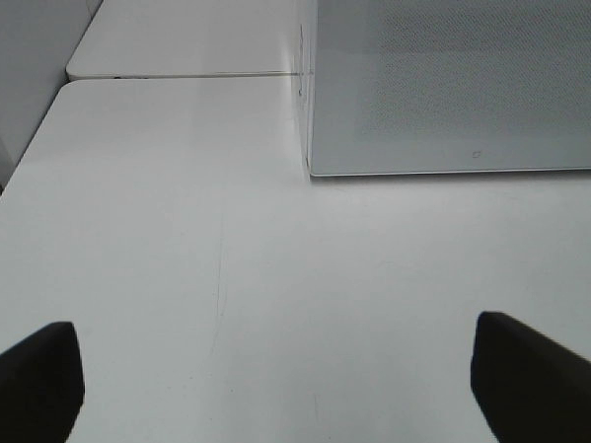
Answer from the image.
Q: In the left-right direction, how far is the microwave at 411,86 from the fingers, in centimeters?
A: right: 13.3 cm
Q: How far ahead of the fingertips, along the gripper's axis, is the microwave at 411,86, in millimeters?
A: approx. 361 mm
